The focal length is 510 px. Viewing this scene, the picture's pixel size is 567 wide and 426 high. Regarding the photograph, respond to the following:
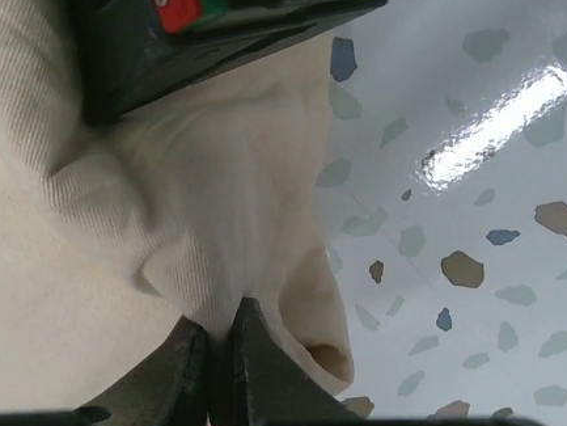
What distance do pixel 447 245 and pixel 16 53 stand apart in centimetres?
16.9

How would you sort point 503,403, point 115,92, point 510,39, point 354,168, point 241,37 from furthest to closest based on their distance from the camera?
point 503,403 → point 354,168 → point 510,39 → point 115,92 → point 241,37

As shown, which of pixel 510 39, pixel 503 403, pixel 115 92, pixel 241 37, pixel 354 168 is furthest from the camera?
pixel 503 403

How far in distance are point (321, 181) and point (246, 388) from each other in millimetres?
135

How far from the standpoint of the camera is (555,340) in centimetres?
21.9

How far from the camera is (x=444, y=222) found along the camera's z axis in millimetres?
208

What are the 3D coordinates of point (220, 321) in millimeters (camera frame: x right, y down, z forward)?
(-15, 25, 119)

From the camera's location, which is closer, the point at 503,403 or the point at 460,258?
the point at 460,258

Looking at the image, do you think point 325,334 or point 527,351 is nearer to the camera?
point 325,334

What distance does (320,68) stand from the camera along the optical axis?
190 mm

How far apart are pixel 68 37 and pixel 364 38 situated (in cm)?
11.1

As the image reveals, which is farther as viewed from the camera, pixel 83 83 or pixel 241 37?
pixel 83 83

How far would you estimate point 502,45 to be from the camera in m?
0.184

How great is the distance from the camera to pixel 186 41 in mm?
81

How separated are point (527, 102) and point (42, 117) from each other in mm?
163

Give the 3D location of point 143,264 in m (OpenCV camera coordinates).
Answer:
(-0.035, 0.013, 0.126)

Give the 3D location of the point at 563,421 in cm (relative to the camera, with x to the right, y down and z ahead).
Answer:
(12.5, 9.3, 23.2)

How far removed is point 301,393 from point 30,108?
0.085 metres

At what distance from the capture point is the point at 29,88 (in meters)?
0.110

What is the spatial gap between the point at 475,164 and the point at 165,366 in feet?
0.493

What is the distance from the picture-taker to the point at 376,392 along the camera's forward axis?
0.790 feet

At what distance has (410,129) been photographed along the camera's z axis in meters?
0.198

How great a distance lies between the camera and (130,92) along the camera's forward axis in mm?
108
